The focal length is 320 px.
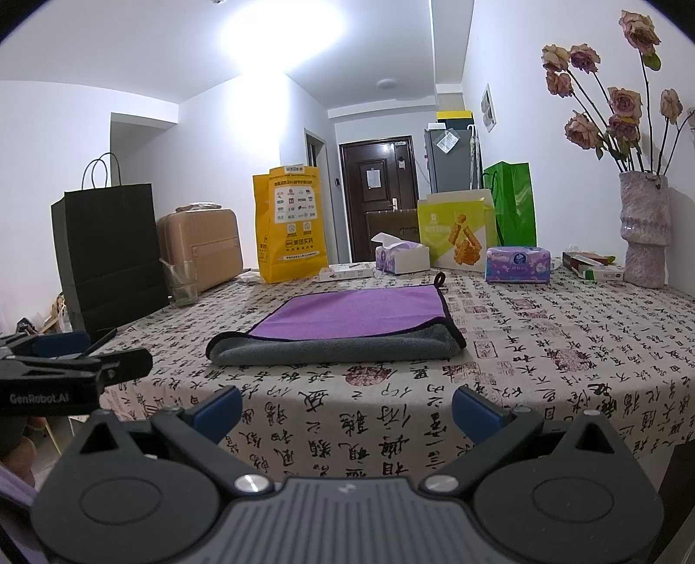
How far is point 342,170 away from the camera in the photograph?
5033 mm

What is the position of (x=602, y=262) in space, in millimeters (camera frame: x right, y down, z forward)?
(625, -125, 612)

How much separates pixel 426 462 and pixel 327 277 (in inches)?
23.65

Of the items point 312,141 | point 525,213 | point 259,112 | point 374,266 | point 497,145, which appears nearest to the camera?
point 525,213

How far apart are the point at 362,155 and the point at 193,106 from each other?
2855 mm

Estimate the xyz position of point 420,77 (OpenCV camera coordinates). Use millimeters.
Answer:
(919, -3053, 3288)

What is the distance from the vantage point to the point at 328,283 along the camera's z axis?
76.2cm

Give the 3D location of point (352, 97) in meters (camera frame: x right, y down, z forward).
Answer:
(0.036, -3.175, 3.996)

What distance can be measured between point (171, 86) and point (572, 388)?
4.08 metres

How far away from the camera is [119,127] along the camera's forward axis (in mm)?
2624

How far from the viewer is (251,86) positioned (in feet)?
9.10

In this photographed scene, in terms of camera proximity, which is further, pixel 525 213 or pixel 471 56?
pixel 471 56

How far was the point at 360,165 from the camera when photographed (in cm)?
495.7

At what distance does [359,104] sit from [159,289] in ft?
16.02

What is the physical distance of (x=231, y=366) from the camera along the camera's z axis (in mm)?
361

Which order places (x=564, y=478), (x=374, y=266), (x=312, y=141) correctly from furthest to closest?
(x=312, y=141) → (x=374, y=266) → (x=564, y=478)

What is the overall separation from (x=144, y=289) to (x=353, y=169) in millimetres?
4947

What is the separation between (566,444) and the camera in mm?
60

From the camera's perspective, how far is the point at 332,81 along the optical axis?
338.4 centimetres

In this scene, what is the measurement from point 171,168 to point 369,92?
2898 mm

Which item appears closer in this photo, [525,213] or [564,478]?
[564,478]

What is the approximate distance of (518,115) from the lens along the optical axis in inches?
55.99

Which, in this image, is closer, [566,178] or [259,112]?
[566,178]
